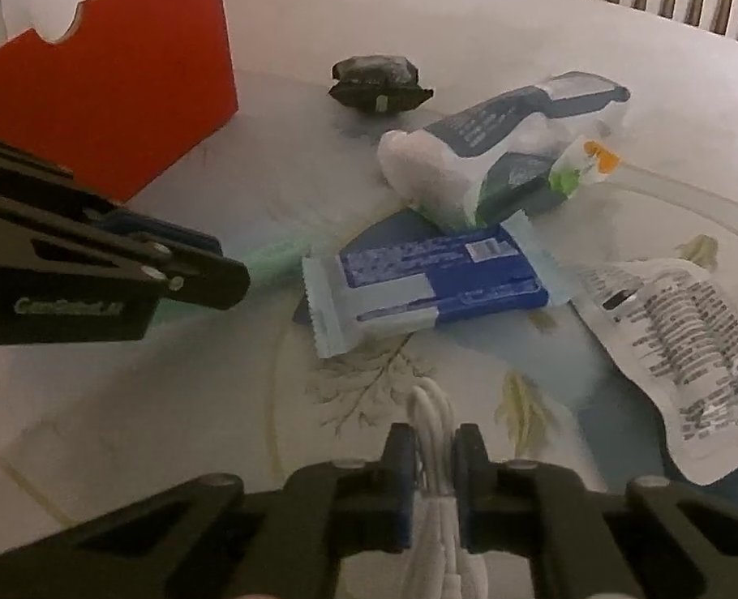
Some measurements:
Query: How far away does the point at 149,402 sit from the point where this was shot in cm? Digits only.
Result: 21.1
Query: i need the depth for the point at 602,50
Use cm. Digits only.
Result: 41.9
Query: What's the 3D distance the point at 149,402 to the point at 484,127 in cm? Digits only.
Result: 16.8
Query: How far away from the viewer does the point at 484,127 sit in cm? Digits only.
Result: 23.4
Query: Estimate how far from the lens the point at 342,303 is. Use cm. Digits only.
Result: 22.3
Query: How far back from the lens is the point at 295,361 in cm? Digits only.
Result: 22.2
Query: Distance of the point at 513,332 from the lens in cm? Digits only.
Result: 22.6
